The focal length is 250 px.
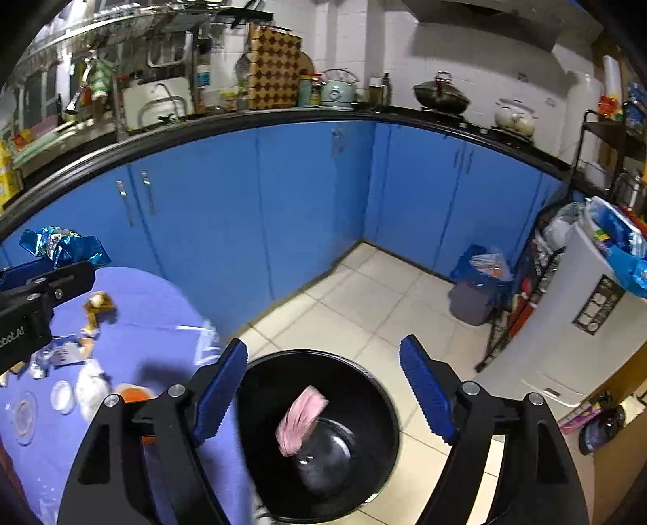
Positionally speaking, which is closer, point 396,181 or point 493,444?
point 493,444

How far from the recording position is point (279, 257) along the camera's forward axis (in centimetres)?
95.2

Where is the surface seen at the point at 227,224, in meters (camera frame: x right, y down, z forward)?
(-0.285, -0.151, 0.694)

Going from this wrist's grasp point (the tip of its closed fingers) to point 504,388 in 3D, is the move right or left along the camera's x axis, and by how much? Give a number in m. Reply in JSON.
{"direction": "right", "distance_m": 0.528}

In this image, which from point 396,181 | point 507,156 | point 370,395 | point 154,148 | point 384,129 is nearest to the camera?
point 370,395

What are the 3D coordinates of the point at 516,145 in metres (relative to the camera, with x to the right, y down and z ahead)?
(0.980, -0.656, 0.838)

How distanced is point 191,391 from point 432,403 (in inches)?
3.32

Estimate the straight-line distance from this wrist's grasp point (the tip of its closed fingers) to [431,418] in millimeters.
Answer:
70

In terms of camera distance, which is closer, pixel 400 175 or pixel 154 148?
pixel 154 148

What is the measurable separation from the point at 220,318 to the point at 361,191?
924mm

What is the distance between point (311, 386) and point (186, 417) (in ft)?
1.058

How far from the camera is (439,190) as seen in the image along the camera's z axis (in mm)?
1040

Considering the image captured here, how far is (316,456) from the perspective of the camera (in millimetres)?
387

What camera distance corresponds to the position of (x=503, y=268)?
2.767 feet

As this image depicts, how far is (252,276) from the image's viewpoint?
883 millimetres

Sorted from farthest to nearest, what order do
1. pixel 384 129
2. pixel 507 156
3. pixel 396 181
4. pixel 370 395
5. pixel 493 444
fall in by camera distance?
1. pixel 396 181
2. pixel 384 129
3. pixel 507 156
4. pixel 493 444
5. pixel 370 395

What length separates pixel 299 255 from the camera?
104.5 centimetres

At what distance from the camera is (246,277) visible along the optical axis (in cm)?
85.7

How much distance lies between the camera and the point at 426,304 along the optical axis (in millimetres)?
1134

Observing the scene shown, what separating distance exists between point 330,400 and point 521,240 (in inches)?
42.88

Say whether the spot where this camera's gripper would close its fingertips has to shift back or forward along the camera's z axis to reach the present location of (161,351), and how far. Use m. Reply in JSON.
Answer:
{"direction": "forward", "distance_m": 0.089}

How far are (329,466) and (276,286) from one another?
0.750 metres

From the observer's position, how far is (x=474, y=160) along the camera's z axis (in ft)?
2.786

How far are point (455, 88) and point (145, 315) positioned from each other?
1.498 m

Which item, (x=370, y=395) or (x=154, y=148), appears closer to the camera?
(x=370, y=395)

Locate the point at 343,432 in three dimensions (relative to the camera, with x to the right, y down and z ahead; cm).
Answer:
(4.1, 31.4, 42.2)

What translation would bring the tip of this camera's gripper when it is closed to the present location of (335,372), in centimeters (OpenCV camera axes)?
(1.6, 9.5, 18.8)
